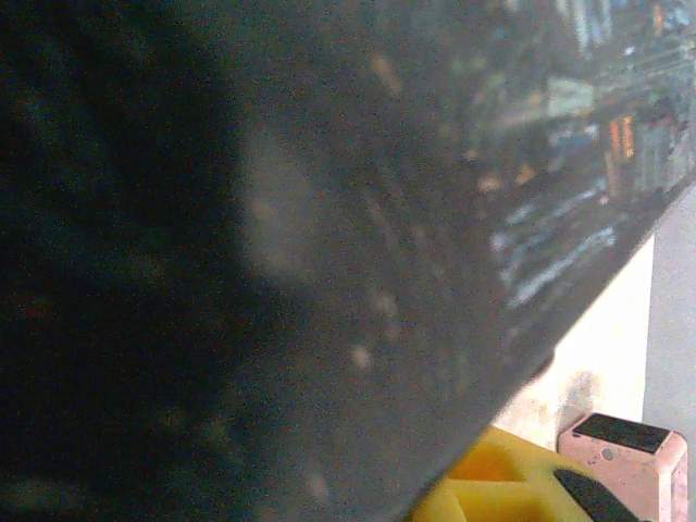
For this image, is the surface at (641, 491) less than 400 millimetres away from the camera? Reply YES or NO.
YES.
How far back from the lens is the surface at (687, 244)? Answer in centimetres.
Somewhere near 48.6 centimetres.
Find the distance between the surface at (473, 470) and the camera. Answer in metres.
Its depth is about 0.064 metres.
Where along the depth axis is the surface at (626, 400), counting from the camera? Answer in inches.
About 14.6 inches from the camera.
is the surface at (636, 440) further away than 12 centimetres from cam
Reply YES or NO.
YES.
